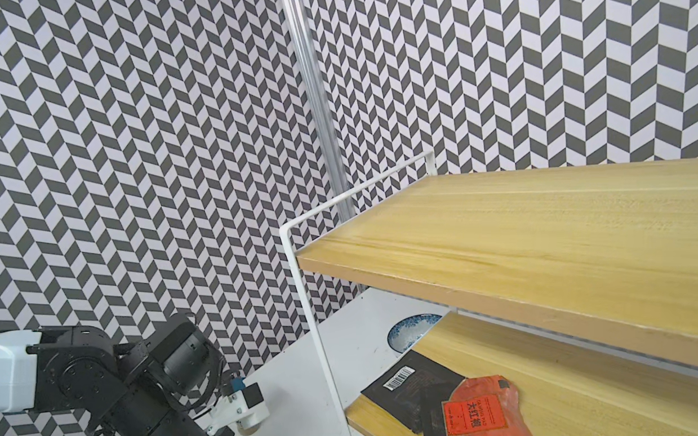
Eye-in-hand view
- Distance between the shelf at (591,232) and the surface at (423,139) please
- 0.535 metres
- Can you tell how far the shelf at (591,232) is from the camera?
- 0.209 metres
- I need to know: is the surface at (56,422) nearer the camera than the surface at (591,227) is?
- Nope
- So how far away from us is the surface at (423,139) in this picture?
- 0.726 metres
